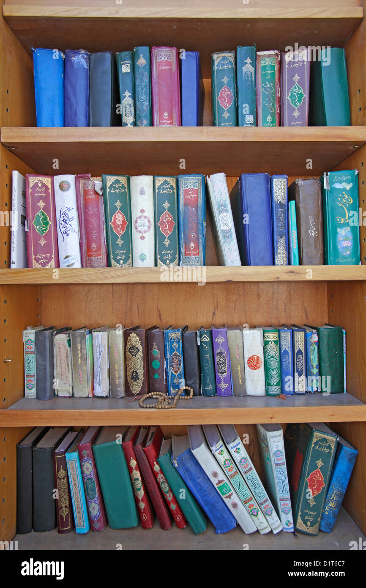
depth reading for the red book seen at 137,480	85.9 cm
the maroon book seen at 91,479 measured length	23.5 cm
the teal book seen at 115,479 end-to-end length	23.1 cm
